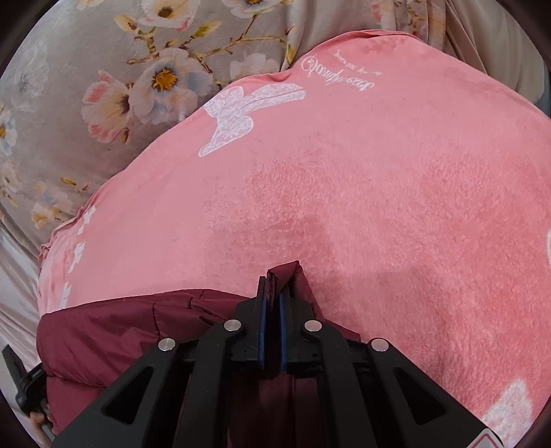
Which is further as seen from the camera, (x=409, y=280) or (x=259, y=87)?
(x=259, y=87)

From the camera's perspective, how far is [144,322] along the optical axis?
0.14 meters

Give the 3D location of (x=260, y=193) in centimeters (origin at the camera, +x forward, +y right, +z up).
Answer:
(20.0, -1.5, 3.5)

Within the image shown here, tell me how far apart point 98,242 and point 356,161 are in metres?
0.55

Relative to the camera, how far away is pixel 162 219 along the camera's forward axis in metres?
0.26

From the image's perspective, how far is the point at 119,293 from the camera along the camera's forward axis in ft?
0.72

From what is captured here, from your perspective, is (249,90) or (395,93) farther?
(249,90)

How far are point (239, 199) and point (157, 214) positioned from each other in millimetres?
157

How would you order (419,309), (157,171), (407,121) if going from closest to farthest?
(419,309)
(407,121)
(157,171)

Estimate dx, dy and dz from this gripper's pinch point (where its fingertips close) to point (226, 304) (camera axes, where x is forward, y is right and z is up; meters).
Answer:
(0.003, -0.034, -0.013)

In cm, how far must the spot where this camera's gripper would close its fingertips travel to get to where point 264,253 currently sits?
3.7

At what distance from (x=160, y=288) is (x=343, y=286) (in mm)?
170

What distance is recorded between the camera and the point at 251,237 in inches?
6.78

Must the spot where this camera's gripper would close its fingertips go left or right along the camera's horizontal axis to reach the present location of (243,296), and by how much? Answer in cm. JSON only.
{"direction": "left", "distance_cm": 2.4}

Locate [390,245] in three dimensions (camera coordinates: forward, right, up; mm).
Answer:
(119, 71, -9)

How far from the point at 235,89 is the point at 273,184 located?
397mm

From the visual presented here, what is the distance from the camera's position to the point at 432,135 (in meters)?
0.15

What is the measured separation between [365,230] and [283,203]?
0.07m

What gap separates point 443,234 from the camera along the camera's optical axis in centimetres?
10.3

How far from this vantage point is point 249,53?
38.9 cm

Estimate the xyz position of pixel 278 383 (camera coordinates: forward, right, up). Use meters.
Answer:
(0.094, 0.001, -0.082)

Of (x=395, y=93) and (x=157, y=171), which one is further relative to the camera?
(x=157, y=171)

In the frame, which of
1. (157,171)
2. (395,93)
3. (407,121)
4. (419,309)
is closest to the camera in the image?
(419,309)

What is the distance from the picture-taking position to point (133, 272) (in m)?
0.23

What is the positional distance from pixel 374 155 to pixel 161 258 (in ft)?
0.79

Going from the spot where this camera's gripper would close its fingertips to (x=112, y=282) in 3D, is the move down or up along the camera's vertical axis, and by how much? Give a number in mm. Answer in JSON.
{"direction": "down", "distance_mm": 42}

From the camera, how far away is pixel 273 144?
24.6cm
